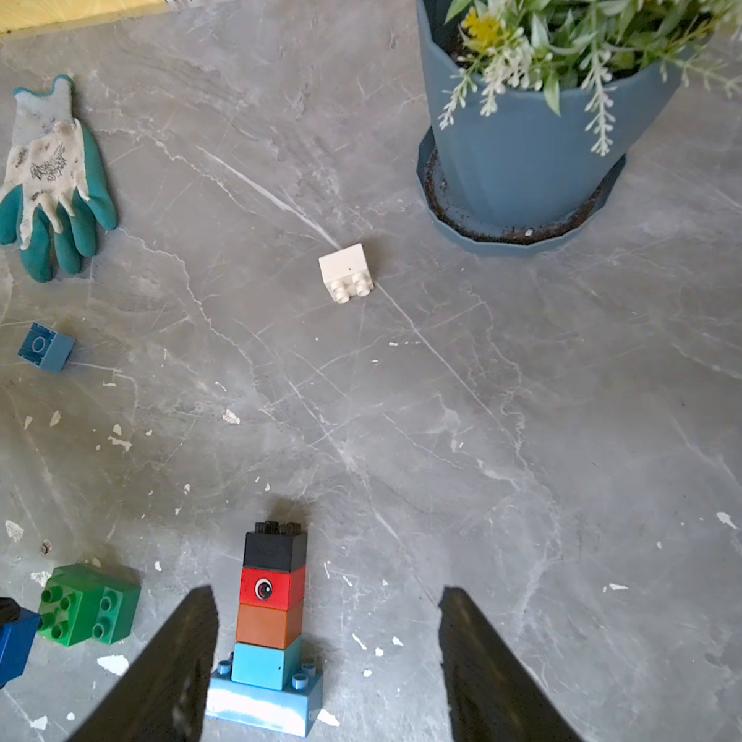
Would moving the gripper 20 centimetres in its pointing direction leave it still before the green brick at (x=89, y=601)? Return a boolean.
False
Am I to the right of the green brick at (x=89, y=601), meaning I should slide left? Return a boolean.
True
